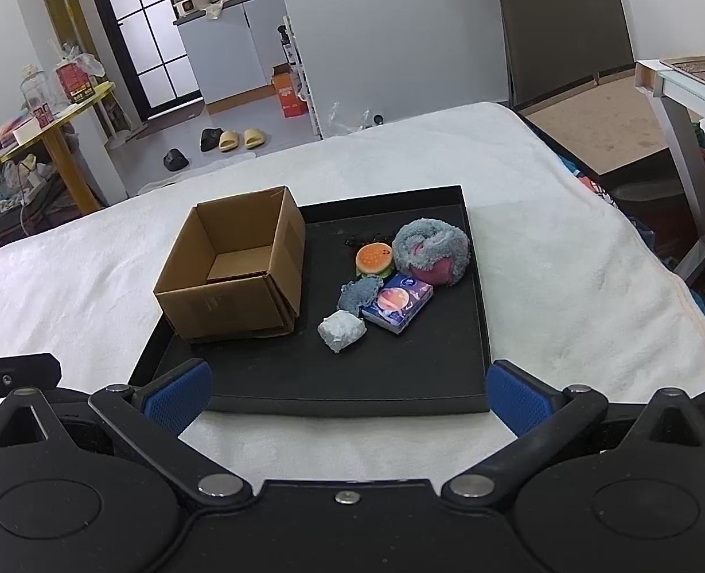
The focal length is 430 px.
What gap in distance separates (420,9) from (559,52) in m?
0.85

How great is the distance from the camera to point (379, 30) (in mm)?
1441

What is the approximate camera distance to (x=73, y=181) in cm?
116.3

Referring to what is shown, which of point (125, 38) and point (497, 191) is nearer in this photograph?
point (497, 191)

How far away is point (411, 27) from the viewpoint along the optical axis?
4.730ft

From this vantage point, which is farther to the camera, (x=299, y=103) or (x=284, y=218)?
(x=299, y=103)

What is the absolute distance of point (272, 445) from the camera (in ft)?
1.26

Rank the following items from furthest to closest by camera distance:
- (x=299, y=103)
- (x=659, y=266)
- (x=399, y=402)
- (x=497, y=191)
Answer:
(x=299, y=103)
(x=497, y=191)
(x=659, y=266)
(x=399, y=402)

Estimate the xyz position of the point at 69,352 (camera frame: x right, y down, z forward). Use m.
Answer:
(-0.428, 0.108, 0.540)

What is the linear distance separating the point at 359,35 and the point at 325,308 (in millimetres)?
1375

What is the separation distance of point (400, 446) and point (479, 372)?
0.341ft

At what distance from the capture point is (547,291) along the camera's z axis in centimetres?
43.2

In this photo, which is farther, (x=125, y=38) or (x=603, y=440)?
(x=125, y=38)

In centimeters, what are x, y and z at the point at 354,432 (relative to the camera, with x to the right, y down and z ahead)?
(0.2, 13.5, 37.9)

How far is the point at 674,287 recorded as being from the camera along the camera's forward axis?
0.37 metres

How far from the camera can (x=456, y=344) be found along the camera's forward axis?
1.374 feet

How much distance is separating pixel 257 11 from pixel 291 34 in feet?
3.21

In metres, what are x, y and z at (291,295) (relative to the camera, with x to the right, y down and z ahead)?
(-0.066, 0.010, 0.455)

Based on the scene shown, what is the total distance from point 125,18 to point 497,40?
2650mm

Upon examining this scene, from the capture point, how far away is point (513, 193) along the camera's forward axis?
0.57 metres

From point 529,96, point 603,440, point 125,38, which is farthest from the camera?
point 125,38

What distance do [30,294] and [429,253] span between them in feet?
2.57

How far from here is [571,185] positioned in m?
0.54
